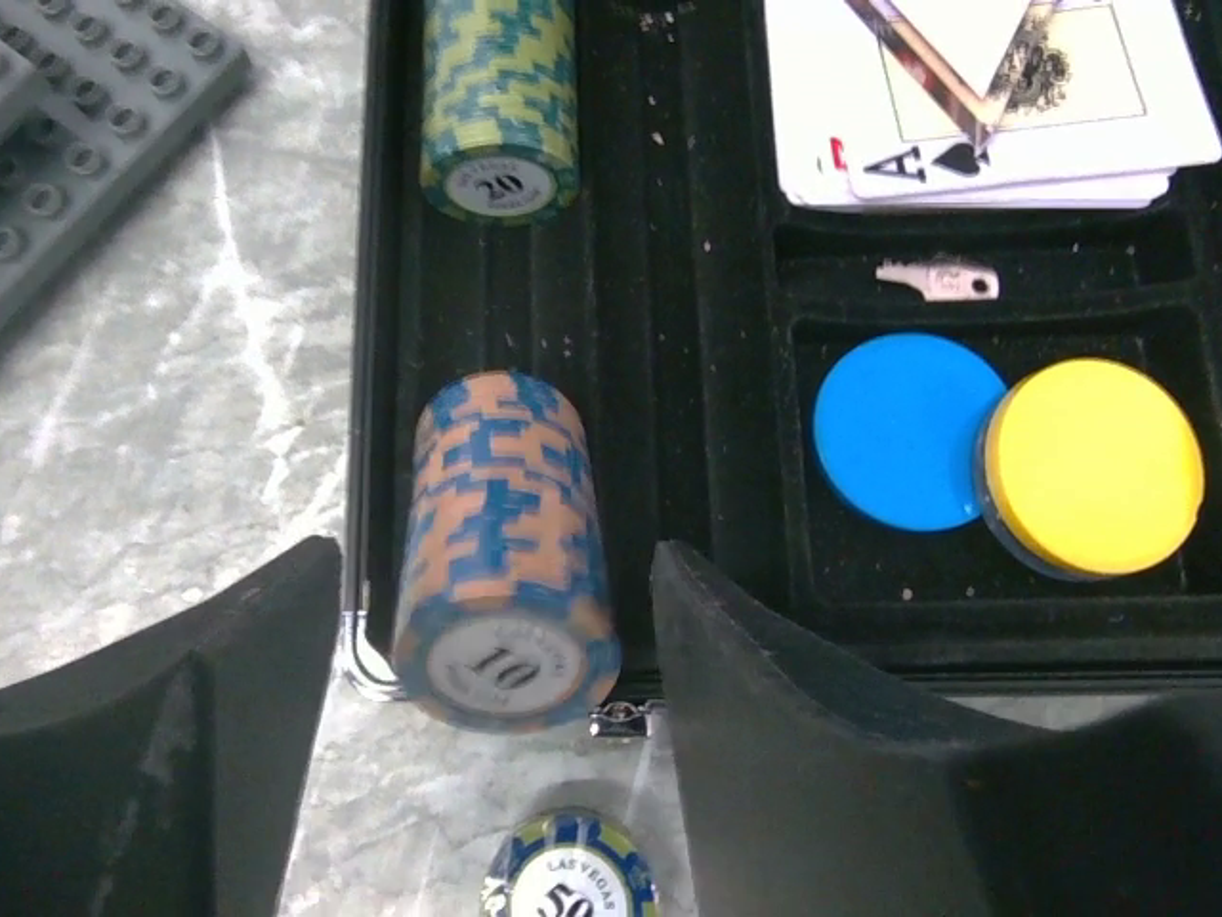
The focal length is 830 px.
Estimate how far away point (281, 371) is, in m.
0.233
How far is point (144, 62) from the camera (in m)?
0.239
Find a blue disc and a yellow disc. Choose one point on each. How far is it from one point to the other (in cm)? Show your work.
Blue disc: pixel (911, 390), depth ≈ 20.4 cm
Yellow disc: pixel (1091, 449), depth ≈ 18.9 cm
Difference in the image plane ≈ 3.8 cm
Depth difference = 20.4 − 18.9 = 1.5 cm
Total distance = √(difference in the image plane² + depth difference²) = √(3.8² + 1.5²) = 4.1 cm
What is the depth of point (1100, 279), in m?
0.213
